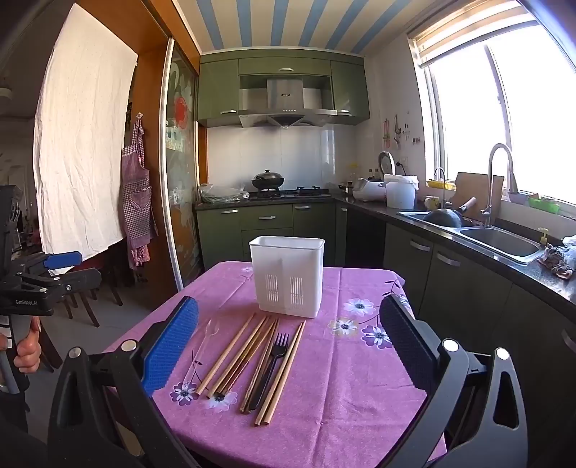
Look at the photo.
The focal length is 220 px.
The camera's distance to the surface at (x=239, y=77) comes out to 1.7 m.
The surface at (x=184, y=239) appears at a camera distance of 1.6 m.
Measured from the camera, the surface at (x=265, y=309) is 0.5 m away.
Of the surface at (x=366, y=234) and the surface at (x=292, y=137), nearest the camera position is the surface at (x=366, y=234).
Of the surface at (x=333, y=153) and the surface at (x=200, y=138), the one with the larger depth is the surface at (x=333, y=153).
